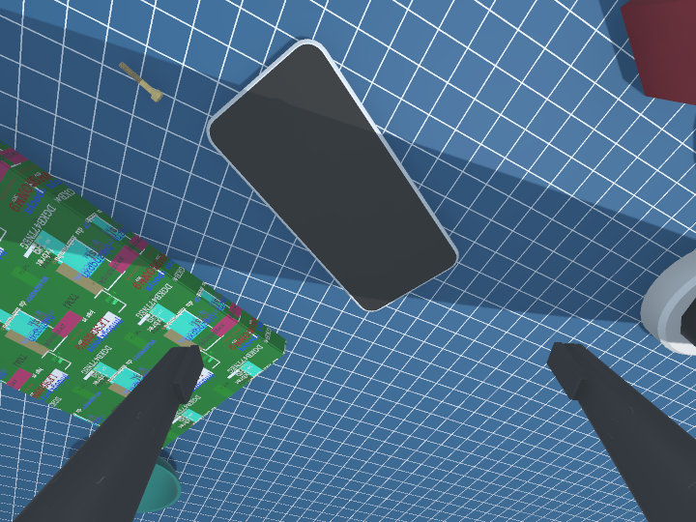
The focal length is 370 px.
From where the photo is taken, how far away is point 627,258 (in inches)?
9.95

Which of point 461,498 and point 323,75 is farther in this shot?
point 461,498

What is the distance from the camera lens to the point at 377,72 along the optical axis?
0.618ft

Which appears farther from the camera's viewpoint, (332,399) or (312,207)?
(332,399)

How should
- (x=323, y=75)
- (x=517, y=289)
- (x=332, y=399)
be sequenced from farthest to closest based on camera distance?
1. (x=332, y=399)
2. (x=517, y=289)
3. (x=323, y=75)

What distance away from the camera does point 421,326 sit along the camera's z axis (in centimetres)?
27.7

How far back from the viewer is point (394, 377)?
30.4 cm

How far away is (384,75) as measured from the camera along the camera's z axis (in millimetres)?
189

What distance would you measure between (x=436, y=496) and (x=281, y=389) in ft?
0.77

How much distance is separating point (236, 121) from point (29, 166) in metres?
0.12

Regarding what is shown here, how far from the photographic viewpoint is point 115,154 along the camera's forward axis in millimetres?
204

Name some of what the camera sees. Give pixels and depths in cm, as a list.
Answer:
- book (106, 306): 23.9 cm
- phone (332, 178): 20.7 cm
- bolt (144, 84): 18.3 cm

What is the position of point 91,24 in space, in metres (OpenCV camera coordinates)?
(-0.120, -0.110, 0.173)

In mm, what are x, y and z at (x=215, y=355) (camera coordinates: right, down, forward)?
(-95, 67, 265)

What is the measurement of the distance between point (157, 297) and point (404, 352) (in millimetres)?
181

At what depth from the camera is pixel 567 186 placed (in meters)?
0.22

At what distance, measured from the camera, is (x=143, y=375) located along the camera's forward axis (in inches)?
10.72

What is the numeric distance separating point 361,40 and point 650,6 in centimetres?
12.7
